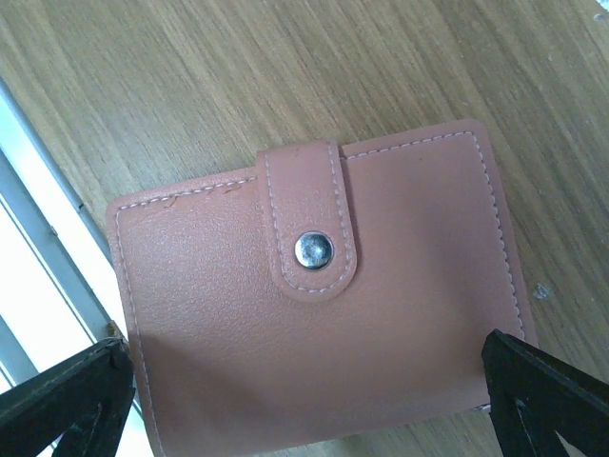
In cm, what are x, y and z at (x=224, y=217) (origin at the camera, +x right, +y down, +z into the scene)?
(-2.1, -0.3, 9.7)

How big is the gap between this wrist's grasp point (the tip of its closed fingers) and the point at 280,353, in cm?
0.7

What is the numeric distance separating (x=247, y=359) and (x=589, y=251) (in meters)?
0.108

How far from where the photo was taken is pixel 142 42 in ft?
0.368

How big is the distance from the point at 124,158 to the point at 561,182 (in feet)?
0.442

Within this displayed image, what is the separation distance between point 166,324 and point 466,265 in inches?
3.17

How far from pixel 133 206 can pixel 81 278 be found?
0.037 metres

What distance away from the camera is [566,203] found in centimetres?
11.3

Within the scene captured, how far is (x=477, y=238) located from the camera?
98 mm

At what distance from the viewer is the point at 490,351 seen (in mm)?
90

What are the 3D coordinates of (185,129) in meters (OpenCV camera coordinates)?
(-0.037, -0.031, 0.113)

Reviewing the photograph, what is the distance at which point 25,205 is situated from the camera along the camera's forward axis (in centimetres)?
11.5

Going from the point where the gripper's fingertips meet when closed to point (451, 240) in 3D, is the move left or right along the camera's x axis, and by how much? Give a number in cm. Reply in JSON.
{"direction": "right", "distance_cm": 3.8}

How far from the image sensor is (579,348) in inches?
4.54

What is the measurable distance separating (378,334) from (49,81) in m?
0.123

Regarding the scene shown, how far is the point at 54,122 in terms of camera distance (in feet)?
0.373

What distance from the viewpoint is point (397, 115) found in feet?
0.369

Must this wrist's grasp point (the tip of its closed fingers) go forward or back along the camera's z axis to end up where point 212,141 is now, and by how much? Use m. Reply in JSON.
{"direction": "forward", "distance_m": 0.018}

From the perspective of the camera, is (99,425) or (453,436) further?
(453,436)

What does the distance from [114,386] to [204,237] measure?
40 millimetres

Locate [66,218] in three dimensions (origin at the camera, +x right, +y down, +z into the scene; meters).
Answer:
(-0.075, -0.004, 0.115)

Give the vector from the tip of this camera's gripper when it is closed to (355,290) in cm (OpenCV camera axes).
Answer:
(1.2, -1.7, 0.1)

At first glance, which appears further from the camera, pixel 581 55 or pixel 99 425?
pixel 581 55

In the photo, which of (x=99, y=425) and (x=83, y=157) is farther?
(x=83, y=157)

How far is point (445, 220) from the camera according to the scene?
9.8 cm
